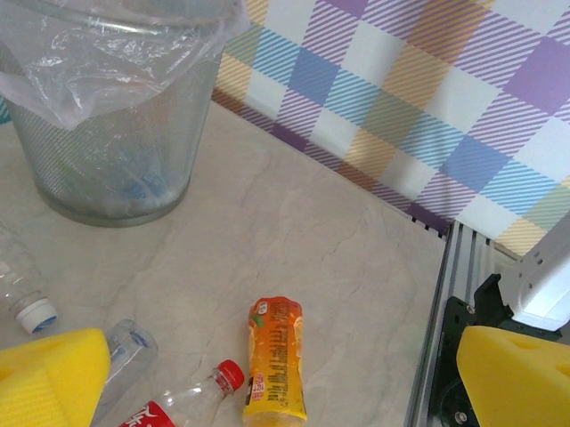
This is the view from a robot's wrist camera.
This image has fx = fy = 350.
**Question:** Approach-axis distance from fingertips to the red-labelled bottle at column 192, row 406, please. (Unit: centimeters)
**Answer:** 14.9 centimeters

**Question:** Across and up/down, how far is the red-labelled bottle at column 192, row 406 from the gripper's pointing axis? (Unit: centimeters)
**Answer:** 8.3 centimeters to the left / 23.7 centimeters down

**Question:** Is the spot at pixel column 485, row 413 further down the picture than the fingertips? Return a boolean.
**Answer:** True

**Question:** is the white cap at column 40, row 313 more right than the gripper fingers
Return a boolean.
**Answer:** False

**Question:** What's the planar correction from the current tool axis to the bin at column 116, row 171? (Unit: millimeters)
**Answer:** 186 millimeters to the left / 57 millimeters down

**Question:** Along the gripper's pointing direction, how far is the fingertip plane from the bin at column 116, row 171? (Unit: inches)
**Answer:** 12.2 inches

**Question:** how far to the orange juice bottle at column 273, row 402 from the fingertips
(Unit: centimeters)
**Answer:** 26.9 centimeters

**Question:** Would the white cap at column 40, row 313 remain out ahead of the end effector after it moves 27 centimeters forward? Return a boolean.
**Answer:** False

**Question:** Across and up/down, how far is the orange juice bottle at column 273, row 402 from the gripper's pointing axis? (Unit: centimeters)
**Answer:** 0.6 centimeters to the left / 22.7 centimeters down

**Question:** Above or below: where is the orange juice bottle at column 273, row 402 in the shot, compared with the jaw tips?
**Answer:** Below

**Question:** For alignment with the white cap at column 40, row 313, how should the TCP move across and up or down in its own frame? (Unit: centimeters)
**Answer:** 23.8 centimeters to the left / 16.7 centimeters down

